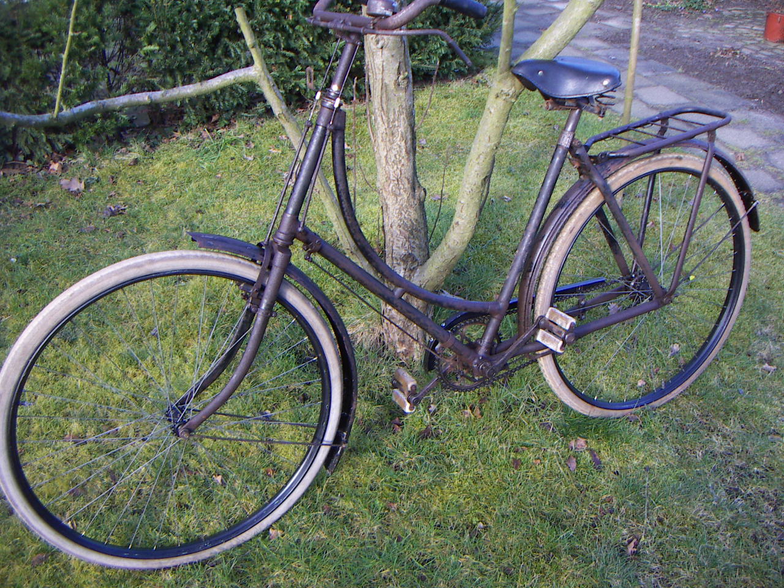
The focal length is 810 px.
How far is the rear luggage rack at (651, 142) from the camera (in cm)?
192.6
